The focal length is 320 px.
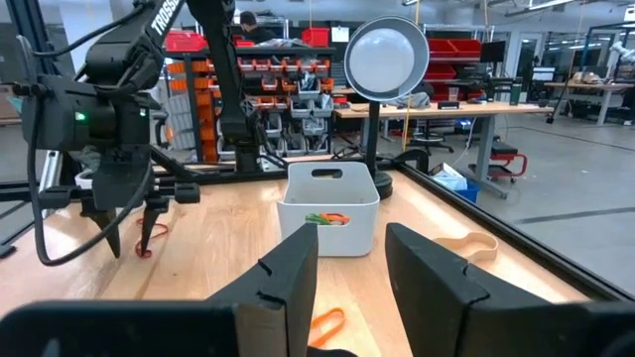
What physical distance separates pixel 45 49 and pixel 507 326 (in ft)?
2.603

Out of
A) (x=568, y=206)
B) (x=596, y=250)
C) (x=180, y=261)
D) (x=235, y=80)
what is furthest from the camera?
(x=568, y=206)

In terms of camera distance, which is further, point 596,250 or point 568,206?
point 568,206

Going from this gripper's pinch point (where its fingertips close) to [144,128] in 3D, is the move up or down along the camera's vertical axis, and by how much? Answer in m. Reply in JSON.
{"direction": "up", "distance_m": 0.083}

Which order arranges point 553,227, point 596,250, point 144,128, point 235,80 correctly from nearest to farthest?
point 144,128 → point 235,80 → point 596,250 → point 553,227

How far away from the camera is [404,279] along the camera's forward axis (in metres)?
0.088

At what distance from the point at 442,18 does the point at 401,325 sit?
5636 mm

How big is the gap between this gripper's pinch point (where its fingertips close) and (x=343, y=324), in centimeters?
24.8

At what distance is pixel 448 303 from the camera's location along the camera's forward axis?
6.4 centimetres

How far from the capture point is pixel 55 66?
0.577 meters

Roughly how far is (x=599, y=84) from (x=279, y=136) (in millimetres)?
5129

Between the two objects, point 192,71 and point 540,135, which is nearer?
point 192,71

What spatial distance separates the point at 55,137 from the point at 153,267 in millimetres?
193

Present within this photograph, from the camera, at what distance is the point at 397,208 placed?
0.585 metres

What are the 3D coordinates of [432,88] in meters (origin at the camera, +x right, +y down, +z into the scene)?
(1.105, -0.906, 3.133)

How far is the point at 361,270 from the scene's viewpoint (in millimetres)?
412

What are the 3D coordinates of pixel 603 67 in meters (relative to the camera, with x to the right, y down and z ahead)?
(4.302, -1.716, 4.808)

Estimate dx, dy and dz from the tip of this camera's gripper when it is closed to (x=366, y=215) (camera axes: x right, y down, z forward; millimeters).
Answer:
(50, 25, 300)

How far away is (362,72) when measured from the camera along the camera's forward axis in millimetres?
484

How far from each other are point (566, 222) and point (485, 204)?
0.544m

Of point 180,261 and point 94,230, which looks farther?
point 94,230

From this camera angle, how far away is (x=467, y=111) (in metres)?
2.448

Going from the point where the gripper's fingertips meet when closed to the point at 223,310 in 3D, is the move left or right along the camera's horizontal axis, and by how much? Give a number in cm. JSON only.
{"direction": "left", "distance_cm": 2.1}

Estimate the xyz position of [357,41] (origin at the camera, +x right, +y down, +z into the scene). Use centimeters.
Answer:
(5.6, -20.4, 46.6)

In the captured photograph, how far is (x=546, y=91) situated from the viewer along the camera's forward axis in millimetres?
5163

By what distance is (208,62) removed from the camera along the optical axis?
8.024 ft

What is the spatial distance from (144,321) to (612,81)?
659.9cm
